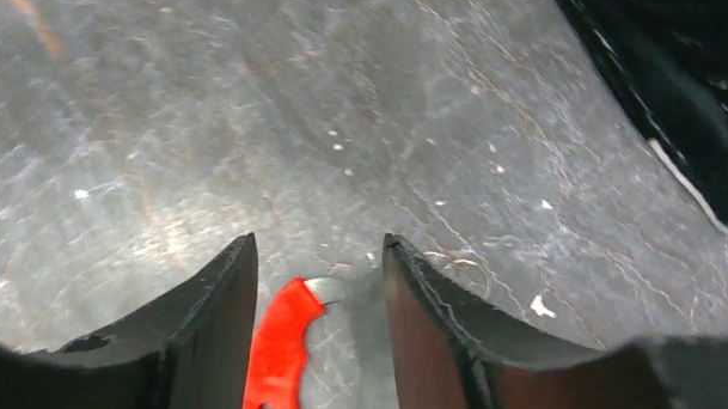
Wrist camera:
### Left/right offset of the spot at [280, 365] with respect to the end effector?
1.8 cm to the left.

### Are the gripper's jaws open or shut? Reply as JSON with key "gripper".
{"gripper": "open"}

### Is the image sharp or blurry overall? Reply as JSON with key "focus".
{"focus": "blurry"}

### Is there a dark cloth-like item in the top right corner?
Yes, a dark item is partly visible in the top right corner.

